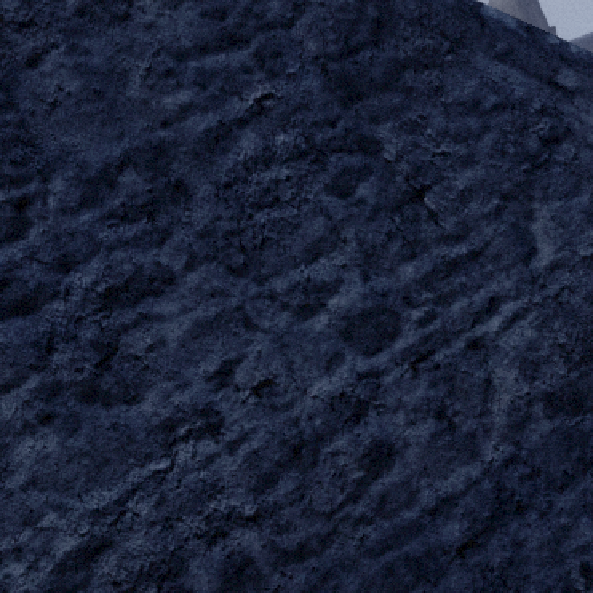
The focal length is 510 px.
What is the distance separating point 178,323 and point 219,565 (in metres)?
0.86

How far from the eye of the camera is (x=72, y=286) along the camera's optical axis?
1.71 m

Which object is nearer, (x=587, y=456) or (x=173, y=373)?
(x=173, y=373)

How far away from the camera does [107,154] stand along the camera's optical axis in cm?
178

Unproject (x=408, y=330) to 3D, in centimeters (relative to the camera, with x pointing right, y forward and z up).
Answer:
(42, 199, -13)

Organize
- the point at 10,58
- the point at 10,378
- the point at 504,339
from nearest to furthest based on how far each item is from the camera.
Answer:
the point at 10,378 < the point at 10,58 < the point at 504,339

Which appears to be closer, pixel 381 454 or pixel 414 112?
pixel 381 454

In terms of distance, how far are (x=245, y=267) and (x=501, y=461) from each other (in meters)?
1.25

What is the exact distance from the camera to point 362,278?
1965 mm

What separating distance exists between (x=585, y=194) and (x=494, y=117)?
51 centimetres

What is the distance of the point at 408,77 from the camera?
2.10m

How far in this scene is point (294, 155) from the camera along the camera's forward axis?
76.8 inches

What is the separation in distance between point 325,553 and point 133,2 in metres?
2.12

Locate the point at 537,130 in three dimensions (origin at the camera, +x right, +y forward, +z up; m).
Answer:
(0.99, 2.22, 0.68)

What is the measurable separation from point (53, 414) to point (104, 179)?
0.83 meters

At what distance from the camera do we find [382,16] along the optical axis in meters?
2.10

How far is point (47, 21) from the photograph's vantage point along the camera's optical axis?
178 cm

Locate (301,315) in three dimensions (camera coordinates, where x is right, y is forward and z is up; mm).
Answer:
(12, 1892, -74)

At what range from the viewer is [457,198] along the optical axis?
2.10 m

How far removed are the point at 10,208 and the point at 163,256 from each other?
0.53 meters

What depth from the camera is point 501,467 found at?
204 cm

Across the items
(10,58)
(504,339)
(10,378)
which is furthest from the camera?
(504,339)

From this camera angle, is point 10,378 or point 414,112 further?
point 414,112
